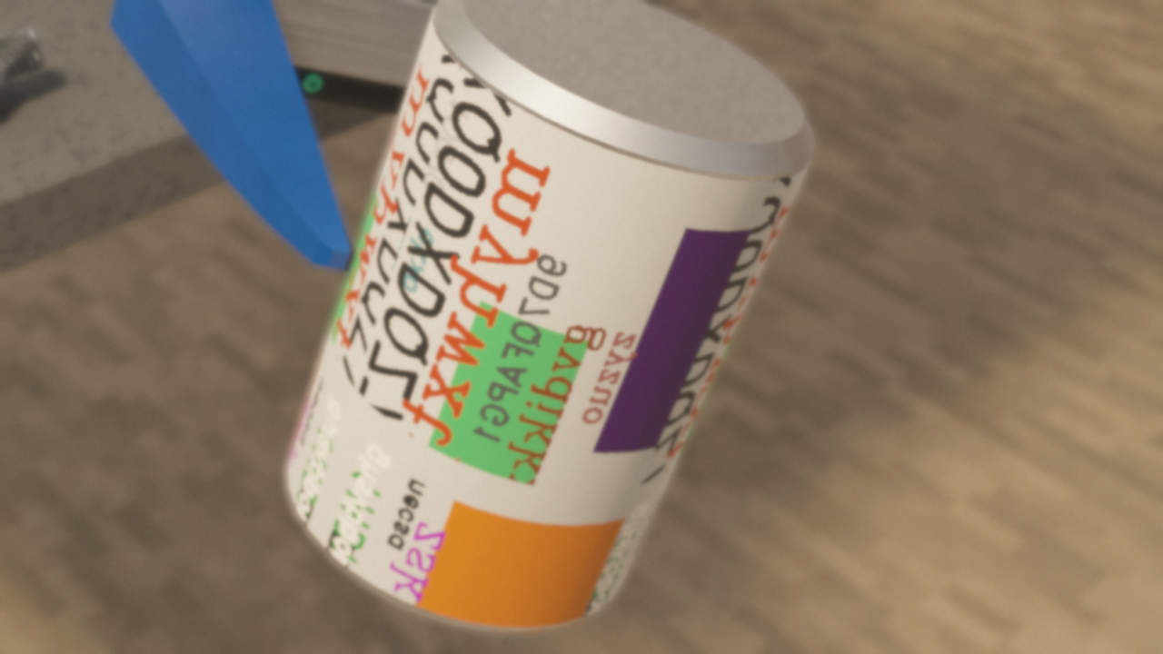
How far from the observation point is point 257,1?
0.41 m

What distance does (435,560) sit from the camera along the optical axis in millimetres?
328

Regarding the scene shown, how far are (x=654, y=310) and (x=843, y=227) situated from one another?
178.1 centimetres

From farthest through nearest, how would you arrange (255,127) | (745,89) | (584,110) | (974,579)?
(974,579) → (255,127) → (745,89) → (584,110)

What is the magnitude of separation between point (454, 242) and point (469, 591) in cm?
7.0

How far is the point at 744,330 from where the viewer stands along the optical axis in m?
1.90

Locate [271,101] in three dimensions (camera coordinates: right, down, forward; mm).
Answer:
(-65, -47, 368)

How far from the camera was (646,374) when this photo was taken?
1.028 feet

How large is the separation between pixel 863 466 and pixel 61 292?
901 millimetres

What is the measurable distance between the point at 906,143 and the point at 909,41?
27.6cm

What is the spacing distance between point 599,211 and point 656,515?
4.549 ft

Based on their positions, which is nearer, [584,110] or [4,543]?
[584,110]

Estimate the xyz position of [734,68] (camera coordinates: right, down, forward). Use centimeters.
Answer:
(2.9, -4.9, 33.2)

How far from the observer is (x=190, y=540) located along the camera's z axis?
163.4 cm

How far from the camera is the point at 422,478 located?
322 mm

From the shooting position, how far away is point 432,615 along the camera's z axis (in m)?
0.33

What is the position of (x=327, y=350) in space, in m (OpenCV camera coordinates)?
(-0.049, 0.005, 0.342)

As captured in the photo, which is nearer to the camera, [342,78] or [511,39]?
[511,39]

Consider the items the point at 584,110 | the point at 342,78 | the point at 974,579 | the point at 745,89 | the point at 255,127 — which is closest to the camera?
the point at 584,110

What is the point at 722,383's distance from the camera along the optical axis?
1.82 metres

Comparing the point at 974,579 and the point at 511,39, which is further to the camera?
the point at 974,579

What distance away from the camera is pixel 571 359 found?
1.007 ft
